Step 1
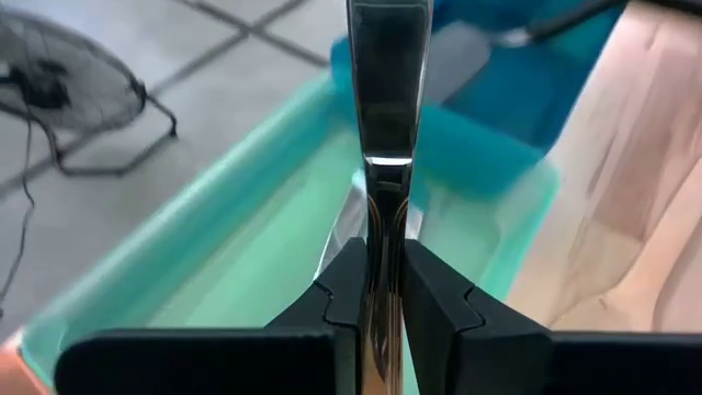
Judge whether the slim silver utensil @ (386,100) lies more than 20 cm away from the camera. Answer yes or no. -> No.
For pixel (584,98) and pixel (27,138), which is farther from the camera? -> Pixel (27,138), I'd say.
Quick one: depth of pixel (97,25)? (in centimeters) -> 195.9 cm.
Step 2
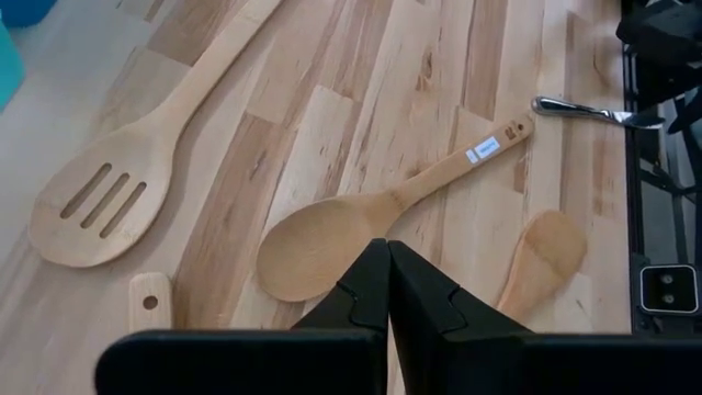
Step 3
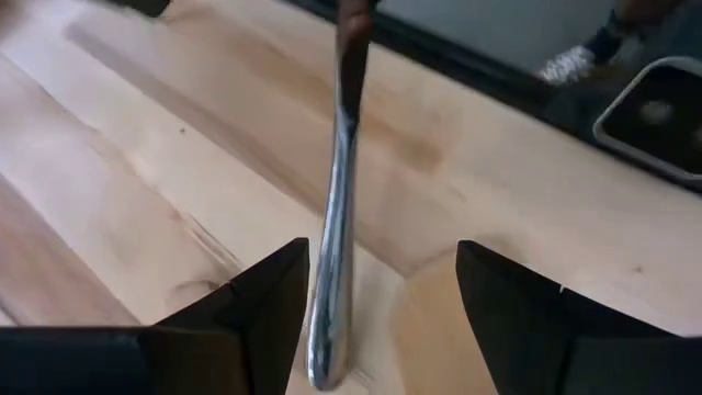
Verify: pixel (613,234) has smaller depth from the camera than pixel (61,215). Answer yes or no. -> Yes.
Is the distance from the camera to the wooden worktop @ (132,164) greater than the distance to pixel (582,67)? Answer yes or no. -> Yes.
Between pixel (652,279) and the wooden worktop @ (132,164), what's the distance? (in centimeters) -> About 25.3 cm, straight-line.
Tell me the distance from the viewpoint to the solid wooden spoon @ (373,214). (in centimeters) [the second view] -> It's 27.6 cm away.
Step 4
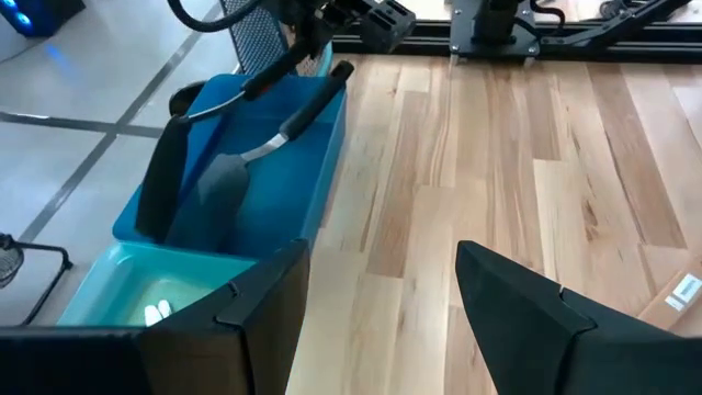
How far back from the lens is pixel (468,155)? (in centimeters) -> Around 43.5 cm.
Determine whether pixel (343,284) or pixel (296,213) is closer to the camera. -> Pixel (343,284) is closest.
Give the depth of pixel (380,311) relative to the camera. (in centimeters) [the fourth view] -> Approximately 33.3 cm.
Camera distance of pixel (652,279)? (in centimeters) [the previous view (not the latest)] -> The camera is 13.4 cm from pixel (652,279).
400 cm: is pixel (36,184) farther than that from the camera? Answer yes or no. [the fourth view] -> No.
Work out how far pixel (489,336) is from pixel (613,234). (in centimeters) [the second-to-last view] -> Estimated: 9.4 cm.
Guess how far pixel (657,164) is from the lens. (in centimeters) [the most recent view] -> I'd say 39.9 cm.
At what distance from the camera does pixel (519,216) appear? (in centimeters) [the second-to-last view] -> I'd estimate 15.2 cm.
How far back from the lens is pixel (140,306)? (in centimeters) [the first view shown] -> Its depth is about 22.3 cm.
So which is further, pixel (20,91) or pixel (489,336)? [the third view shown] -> Pixel (20,91) is more distant.
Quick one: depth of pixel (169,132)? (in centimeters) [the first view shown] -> Around 149.4 cm.
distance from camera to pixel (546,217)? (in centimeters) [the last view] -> It's about 37.4 cm away.
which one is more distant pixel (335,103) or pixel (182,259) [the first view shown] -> Pixel (335,103) is the more distant one.
